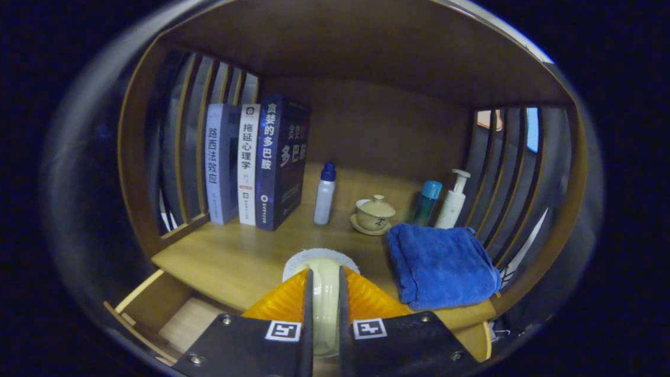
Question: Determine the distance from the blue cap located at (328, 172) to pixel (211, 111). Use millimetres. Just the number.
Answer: 259

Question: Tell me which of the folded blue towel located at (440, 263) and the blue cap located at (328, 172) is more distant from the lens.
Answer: blue cap

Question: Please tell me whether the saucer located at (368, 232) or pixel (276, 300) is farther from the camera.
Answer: saucer located at (368, 232)

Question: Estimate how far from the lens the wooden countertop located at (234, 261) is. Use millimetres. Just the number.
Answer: 238

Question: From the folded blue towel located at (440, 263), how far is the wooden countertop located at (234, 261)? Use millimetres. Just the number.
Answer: 297

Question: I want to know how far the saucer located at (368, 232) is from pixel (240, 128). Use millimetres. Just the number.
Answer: 328

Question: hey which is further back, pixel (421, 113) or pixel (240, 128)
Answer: pixel (421, 113)

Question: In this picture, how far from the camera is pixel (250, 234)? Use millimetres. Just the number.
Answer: 318

